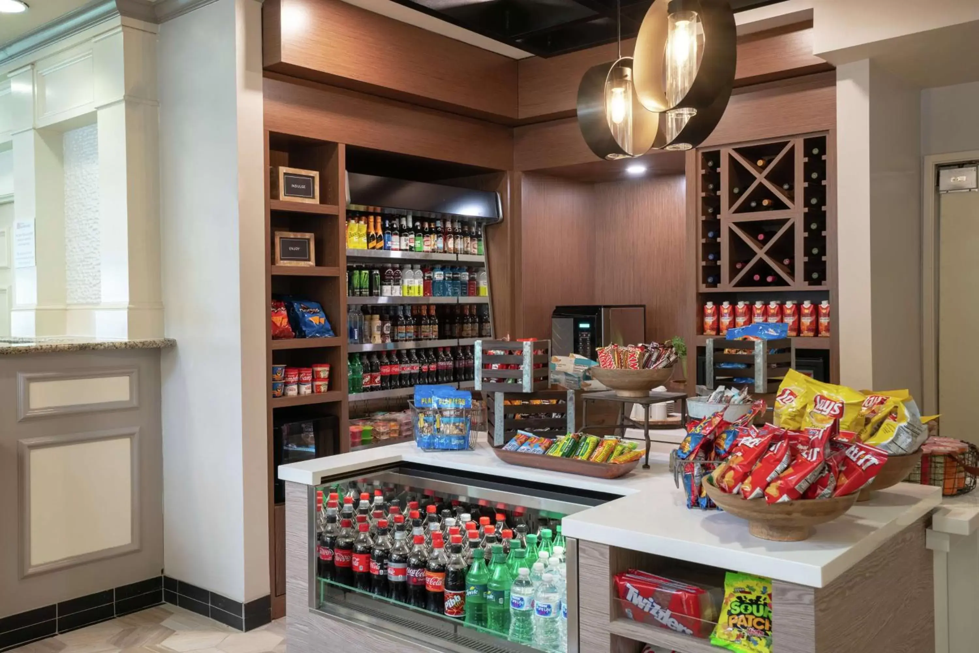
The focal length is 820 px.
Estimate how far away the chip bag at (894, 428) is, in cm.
199.9
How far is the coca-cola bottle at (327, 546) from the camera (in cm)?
259.0
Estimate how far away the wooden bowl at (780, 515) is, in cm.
168.7
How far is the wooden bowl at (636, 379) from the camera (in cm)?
247.7
